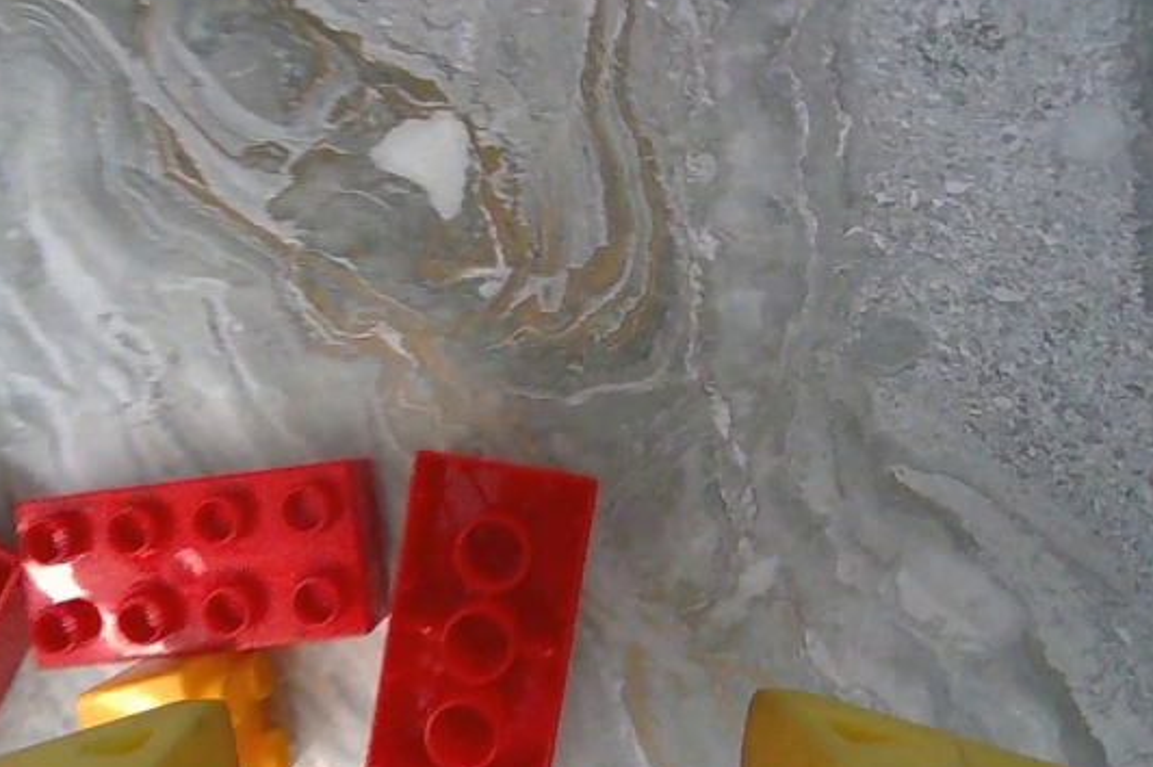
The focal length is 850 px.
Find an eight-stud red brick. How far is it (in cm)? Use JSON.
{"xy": [198, 557], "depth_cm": 15.2}
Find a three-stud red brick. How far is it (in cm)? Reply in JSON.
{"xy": [480, 644], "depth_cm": 14.7}
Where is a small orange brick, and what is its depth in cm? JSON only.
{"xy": [256, 724], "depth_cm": 15.9}
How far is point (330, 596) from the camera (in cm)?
15.0
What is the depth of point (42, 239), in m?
0.177
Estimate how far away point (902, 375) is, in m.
0.162
